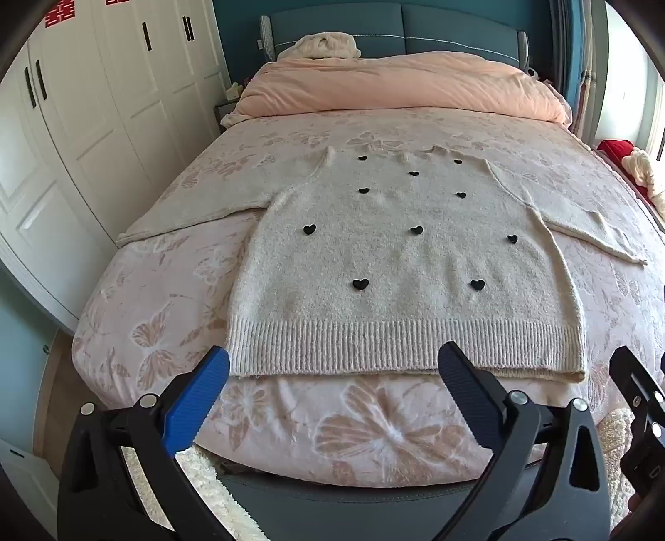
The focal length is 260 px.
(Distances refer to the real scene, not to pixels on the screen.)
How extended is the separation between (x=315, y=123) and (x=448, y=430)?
34.00 inches

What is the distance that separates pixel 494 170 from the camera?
471 mm

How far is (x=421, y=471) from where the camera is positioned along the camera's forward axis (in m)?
0.181

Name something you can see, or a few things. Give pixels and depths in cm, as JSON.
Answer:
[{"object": "bed", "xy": [374, 433], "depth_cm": 20.8}, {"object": "cream knitted sweater", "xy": [399, 266], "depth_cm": 32.3}, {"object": "peach duvet", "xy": [399, 87], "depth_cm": 76.3}]

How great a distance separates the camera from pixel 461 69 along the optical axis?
0.860 metres

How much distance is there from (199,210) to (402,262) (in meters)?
0.406

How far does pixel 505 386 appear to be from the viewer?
20.9 centimetres

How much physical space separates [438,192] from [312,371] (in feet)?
1.246

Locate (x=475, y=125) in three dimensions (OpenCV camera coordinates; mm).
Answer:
(509, -510, 696)

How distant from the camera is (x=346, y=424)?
216mm

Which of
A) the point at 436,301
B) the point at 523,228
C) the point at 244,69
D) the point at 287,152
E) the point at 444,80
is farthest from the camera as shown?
the point at 244,69

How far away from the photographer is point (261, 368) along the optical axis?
24.9 centimetres

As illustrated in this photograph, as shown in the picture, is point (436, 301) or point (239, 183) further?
point (239, 183)

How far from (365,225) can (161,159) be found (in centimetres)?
135.7

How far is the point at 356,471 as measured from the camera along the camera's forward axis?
190 mm

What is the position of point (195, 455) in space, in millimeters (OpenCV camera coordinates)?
(-152, 207, 199)

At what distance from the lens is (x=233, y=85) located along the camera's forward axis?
1395 mm

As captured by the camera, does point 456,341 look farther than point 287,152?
No
